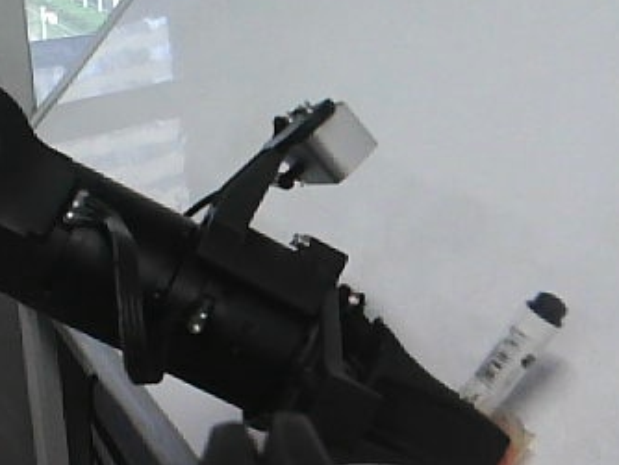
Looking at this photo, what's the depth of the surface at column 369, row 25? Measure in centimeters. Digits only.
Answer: 56.9
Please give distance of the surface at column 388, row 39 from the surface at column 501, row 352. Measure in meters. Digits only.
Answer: 0.260
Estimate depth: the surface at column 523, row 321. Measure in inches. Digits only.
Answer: 13.7
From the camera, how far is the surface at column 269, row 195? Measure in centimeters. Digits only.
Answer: 55.3
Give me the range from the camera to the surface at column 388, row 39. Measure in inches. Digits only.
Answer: 21.6
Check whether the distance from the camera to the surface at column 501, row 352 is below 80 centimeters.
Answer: yes
